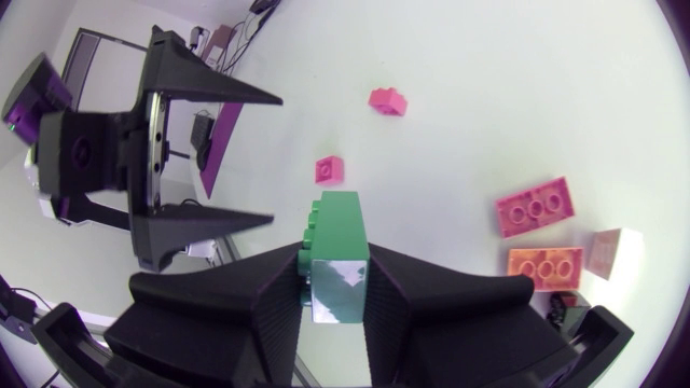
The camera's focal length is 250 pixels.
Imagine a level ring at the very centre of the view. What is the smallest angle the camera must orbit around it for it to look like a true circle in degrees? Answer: 44
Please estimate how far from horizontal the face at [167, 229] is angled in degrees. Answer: 64
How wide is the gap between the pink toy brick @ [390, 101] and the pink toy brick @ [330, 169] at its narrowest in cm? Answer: 7.5
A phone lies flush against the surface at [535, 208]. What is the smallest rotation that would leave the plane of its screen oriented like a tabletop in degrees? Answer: 5
